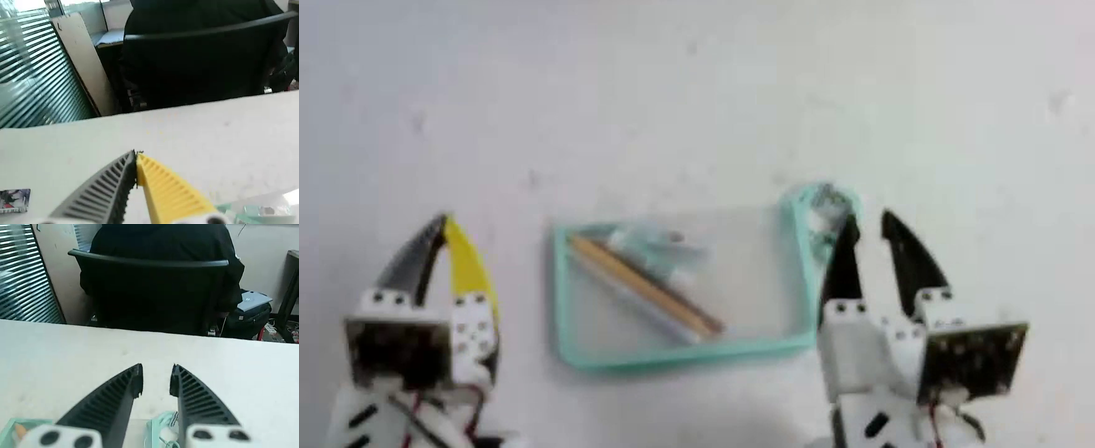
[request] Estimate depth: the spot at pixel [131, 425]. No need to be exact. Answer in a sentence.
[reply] From the viewpoint of this photo, the spot at pixel [131, 425] is 0.33 m away.
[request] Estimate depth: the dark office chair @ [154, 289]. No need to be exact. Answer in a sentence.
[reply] From the viewpoint of this photo, the dark office chair @ [154, 289] is 0.64 m away.
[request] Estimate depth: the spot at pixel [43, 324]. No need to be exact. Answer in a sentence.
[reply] From the viewpoint of this photo, the spot at pixel [43, 324] is 0.58 m away.
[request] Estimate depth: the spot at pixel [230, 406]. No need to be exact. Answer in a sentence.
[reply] From the viewpoint of this photo, the spot at pixel [230, 406] is 0.36 m away.
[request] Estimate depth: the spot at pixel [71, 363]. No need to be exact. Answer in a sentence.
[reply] From the viewpoint of this photo, the spot at pixel [71, 363] is 0.45 m away.
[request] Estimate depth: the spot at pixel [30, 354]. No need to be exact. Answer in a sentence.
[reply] From the viewpoint of this photo, the spot at pixel [30, 354] is 0.47 m away.
